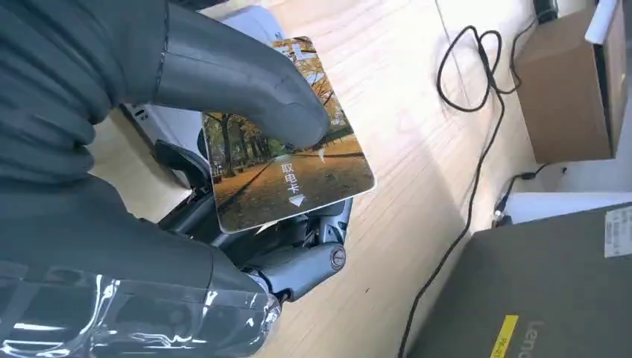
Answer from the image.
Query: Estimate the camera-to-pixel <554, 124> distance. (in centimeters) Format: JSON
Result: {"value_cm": 61.3}
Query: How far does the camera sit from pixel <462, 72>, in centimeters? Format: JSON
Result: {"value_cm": 48.0}
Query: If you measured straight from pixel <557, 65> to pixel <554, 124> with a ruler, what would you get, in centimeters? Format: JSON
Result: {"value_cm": 11.8}
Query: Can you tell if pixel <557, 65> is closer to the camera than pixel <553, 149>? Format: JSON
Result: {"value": true}
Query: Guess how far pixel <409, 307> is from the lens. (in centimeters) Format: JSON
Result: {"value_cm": 37.7}
